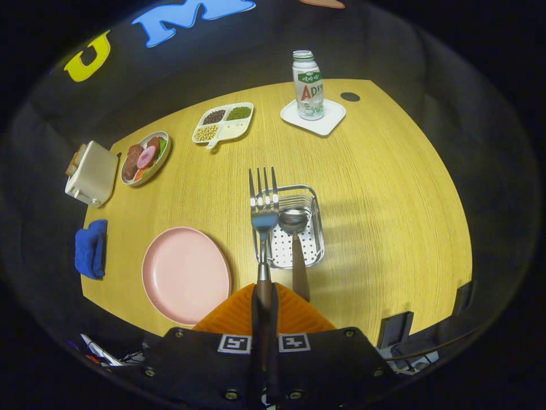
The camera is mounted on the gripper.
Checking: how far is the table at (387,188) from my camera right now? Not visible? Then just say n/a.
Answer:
285 mm
